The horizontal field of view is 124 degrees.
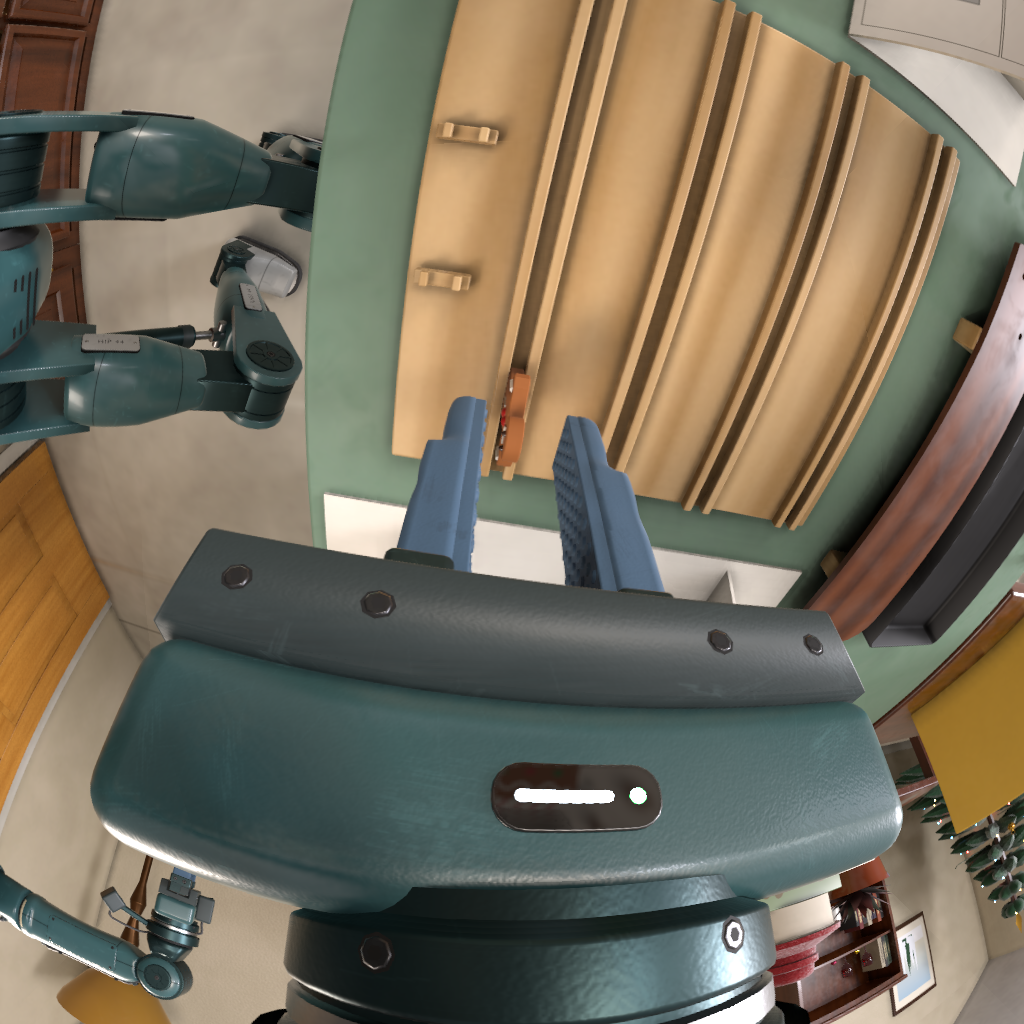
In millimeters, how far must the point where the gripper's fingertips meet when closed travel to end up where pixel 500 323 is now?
126

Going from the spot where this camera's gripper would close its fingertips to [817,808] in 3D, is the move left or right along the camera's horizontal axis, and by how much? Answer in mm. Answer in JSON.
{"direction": "right", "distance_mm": 37}

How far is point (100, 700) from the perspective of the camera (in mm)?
1487

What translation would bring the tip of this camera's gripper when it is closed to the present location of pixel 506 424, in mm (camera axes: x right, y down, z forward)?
(-6, -17, 74)

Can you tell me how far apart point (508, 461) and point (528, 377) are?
4.3 centimetres

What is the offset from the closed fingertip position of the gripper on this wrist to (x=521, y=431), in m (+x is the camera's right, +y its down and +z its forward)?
(0.001, -0.012, 0.065)

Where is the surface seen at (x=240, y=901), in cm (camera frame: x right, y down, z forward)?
(-131.4, 188.5, 145.7)

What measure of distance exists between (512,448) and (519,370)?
2.73 inches

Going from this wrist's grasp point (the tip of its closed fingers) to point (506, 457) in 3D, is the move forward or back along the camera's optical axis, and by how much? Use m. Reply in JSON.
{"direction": "forward", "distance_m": 0.070}

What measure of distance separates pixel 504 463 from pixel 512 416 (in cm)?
3.3

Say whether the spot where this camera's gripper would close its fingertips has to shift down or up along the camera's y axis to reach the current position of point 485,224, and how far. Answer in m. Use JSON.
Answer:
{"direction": "up", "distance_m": 0.124}

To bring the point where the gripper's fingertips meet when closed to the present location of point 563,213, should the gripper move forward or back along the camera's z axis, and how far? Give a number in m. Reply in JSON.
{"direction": "forward", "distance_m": 0.052}

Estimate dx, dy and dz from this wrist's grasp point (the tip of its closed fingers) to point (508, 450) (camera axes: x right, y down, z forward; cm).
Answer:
(-0.5, -0.3, 6.6)

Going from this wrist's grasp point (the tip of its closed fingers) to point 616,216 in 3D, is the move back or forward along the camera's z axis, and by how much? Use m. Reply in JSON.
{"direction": "forward", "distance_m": 0.058}

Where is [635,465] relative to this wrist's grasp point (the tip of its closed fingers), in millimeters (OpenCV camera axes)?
(79, -6, 155)

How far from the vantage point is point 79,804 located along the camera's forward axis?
1188 millimetres

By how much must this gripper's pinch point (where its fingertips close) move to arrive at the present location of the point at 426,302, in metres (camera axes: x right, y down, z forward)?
(-0.050, -0.090, 0.089)

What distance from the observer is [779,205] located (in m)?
0.20

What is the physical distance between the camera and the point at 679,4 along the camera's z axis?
0.13 meters

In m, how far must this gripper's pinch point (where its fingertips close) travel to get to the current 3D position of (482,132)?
0.16
